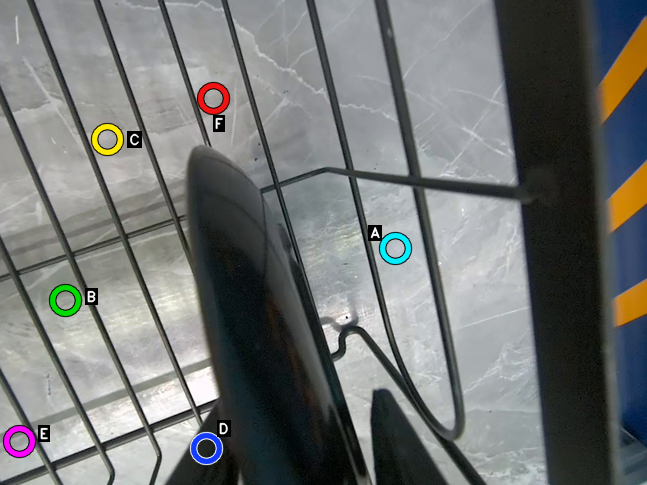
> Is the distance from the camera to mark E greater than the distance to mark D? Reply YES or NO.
YES
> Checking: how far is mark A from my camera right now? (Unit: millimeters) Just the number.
213
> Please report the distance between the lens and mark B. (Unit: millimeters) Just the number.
184
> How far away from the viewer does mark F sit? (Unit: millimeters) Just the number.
172
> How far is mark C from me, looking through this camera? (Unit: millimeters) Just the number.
167
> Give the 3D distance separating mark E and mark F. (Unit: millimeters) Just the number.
218
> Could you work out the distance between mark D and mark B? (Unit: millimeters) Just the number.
163
